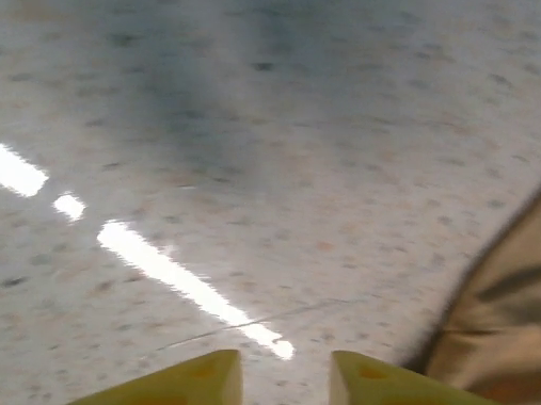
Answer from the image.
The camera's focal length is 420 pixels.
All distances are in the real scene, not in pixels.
Question: What is the Euclidean distance between pixel <202, 233> and pixel <273, 343>? Tell me briefly.
Answer: I'd say 53 mm.

Question: What is the Euclidean distance between pixel <91, 386> and pixel <97, 51>? Tell me briefly.
Answer: I'd say 113 mm.

Question: What is the Euclidean distance between pixel <526, 295> and pixel <9, 201>? Tell me briefly.
Answer: I'd say 182 mm.

Question: What distance is pixel <9, 201> from the camera at? Tell me briefly.
Answer: Somewhere near 116 mm.

Question: Pixel <388, 196>: more than 76 mm from the lens or not? (yes/no)
Answer: Yes.

Question: How far into the scene is pixel <526, 295>, counting from the camera? Tell me briefly.
Answer: 159 mm from the camera.

Question: Which is at less depth: pixel <202, 233> or pixel <97, 51>? Tell me briefly.
Answer: The closer one is pixel <97, 51>.

